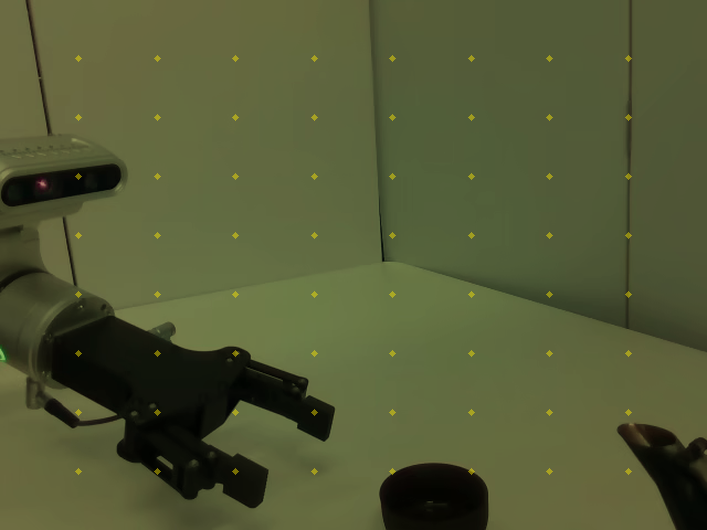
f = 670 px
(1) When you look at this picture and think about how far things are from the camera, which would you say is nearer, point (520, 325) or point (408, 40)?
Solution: Point (520, 325)
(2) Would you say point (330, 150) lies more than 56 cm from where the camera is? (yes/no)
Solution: Yes
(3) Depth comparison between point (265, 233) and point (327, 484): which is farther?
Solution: Point (265, 233)
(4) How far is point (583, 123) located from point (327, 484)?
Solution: 42.8 cm
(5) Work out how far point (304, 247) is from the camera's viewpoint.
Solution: 90.9 cm
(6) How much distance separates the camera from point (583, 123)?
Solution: 63.7 cm
